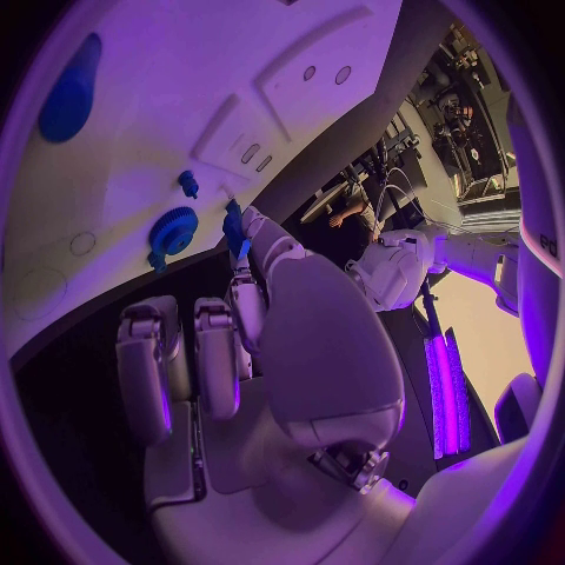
How much distance separates the camera from the surface at (175, 248) in centimeters?
Along the camera's viewing axis, the surface at (175, 248) is 16.2 centimeters out.
Distance of the surface at (154, 145) from the lens in centimeters?
From the viewpoint of this photo, the surface at (154, 145) is 7.0 centimeters away.
Estimate the distance from the camera to the surface at (153, 158). In centimeters, please.
From the viewpoint of this photo, the surface at (153, 158) is 7.7 centimeters away.
Could you estimate how far the surface at (175, 153) is from the camera in centimeters?
Relative to the camera, the surface at (175, 153) sits at a depth of 8.9 centimeters.
